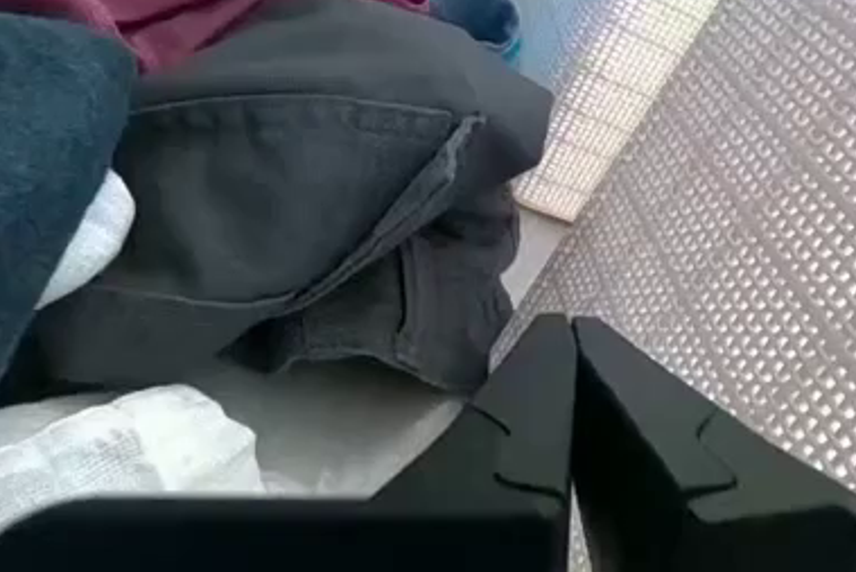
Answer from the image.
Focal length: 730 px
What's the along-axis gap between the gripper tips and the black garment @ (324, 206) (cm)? 9.9 centimetres or so.
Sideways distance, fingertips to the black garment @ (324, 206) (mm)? 60 millimetres to the left to line up with the black garment @ (324, 206).
